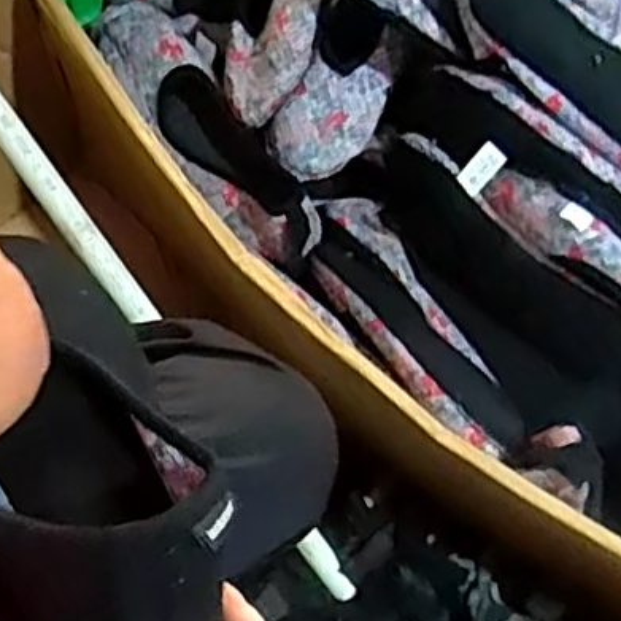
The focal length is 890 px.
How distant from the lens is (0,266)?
359 millimetres

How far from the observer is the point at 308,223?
2.581 feet

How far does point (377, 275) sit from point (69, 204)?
0.284 metres

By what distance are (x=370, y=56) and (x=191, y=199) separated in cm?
24.0

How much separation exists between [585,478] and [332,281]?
270 mm

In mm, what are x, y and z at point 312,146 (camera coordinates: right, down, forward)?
(-3, -133, 795)

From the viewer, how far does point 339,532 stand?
78.4 centimetres

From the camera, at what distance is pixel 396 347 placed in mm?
725

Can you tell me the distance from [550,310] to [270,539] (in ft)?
1.296

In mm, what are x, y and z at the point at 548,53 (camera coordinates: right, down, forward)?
(167, -181, 731)

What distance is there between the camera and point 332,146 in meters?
0.801

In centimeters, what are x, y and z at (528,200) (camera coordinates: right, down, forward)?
(15.8, -7.7, 73.4)

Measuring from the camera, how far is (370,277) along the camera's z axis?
2.699 ft

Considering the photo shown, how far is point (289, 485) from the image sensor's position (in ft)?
1.582

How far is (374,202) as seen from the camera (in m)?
0.846

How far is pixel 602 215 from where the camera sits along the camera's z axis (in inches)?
29.54

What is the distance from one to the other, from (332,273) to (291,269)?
36 mm
